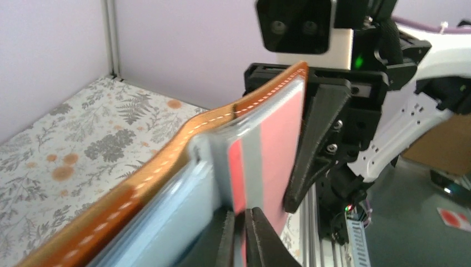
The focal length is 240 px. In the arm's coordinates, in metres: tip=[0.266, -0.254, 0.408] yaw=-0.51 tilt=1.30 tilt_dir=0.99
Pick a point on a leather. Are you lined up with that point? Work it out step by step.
Leather: pixel (80, 240)
Where the gripper would land if it went straight down: (241, 219)
Offset right in the picture ≈ -0.041 m
Offset up in the picture ≈ -0.027 m
Picture right, in the arm's axes = (cos(yaw), sin(yaw)) = (cos(-0.51), sin(-0.51)) = (0.873, -0.488)
Picture up, in the arm's axes = (-sin(yaw), cos(yaw)) = (0.488, 0.873)
Move = offset right × picture right + offset up × picture up = -0.041 × (0.873, -0.488) + (-0.027) × (0.488, 0.873) = (-0.049, -0.004) m
Goal = tip + move = (0.266, -0.254) + (-0.049, -0.004) = (0.217, -0.258) m
Distance to move = √((-0.049)² + (-0.004)²) = 0.049 m
Lined up (within 0.02 m)? 0.049 ≥ 0.02, so no
